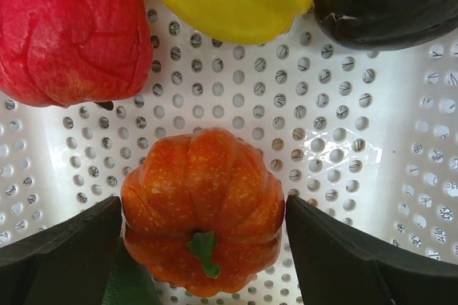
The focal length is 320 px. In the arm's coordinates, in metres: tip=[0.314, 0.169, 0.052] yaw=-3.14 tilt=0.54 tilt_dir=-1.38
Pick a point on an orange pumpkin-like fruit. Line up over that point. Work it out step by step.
Orange pumpkin-like fruit: at (202, 202)
Spot straight below the gripper: (203, 204)
Error right in the picture ~ 0.004 m
Error up in the picture ~ 0.014 m
Picture right, in the arm's axes = (cos(yaw), sin(yaw)) = (cos(-3.14), sin(-3.14)) = (-1.000, -0.002)
Picture up, in the arm's axes = (-sin(yaw), cos(yaw)) = (0.002, -1.000)
Move = error right * picture right + error up * picture up = 0.004 * (-1.000, -0.002) + 0.014 * (0.002, -1.000) = (-0.004, -0.014) m
New position = tip + move = (0.314, 0.169) + (-0.004, -0.014) = (0.310, 0.155) m
Length of the move = sqrt((-0.004)**2 + (-0.014)**2) = 0.015 m
Already lined up (within 0.02 m)? 0.015 < 0.02, so yes
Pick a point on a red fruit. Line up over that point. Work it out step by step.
Red fruit: at (62, 36)
Spot straight below the gripper: (203, 204)
Error right in the picture ~ -0.042 m
Error up in the picture ~ 0.072 m
Picture right, in the arm's axes = (cos(yaw), sin(yaw)) = (cos(-3.14), sin(-3.14)) = (-1.000, -0.002)
Picture up, in the arm's axes = (-sin(yaw), cos(yaw)) = (0.002, -1.000)
Move = error right * picture right + error up * picture up = -0.042 * (-1.000, -0.002) + 0.072 * (0.002, -1.000) = (0.042, -0.072) m
New position = tip + move = (0.314, 0.169) + (0.042, -0.072) = (0.356, 0.097) m
Length of the move = sqrt(0.042**2 + (-0.072)**2) = 0.083 m
Already lined up (within 0.02 m)? 0.083 >= 0.02, so no
